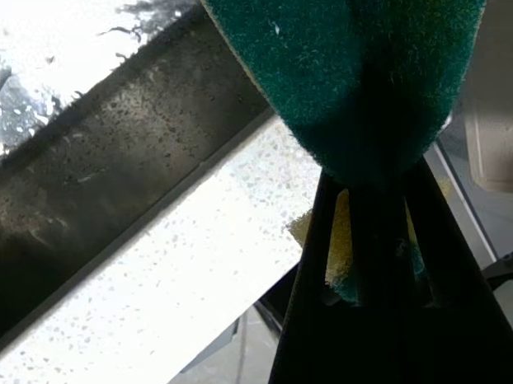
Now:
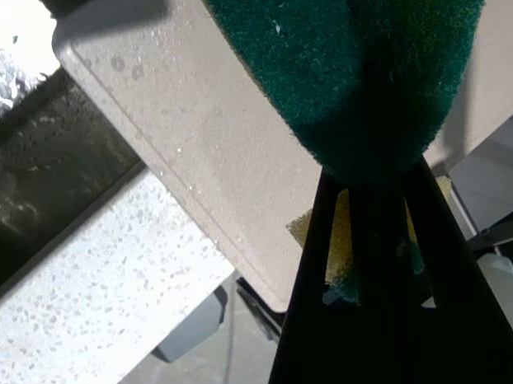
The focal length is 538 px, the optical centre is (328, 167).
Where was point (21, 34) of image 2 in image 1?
[57, 54]
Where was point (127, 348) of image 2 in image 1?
[155, 370]
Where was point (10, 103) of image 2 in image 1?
[45, 120]
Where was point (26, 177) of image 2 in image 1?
[57, 192]
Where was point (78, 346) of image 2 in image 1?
[110, 366]
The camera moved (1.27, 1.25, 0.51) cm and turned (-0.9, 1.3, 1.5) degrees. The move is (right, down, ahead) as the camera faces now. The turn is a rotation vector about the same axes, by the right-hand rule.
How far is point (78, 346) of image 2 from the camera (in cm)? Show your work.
In image 1: (110, 366)
Lens distortion: small
With the camera's turn undone = (110, 366) rotated by (0.9, -1.3, -1.5) degrees = (102, 364)
Parallax in x = 102 - 78 = 24 px
Pixels from centre = 102 - 328 = -226 px
Depth = (focal length × move right - pixels from centre × move ahead) / parallax = (538 × 1.27 - (-226) × 0.51) / 24 = (683.26 - (-115.26)) / 24 = 798.52 / 24 = 33.3 cm
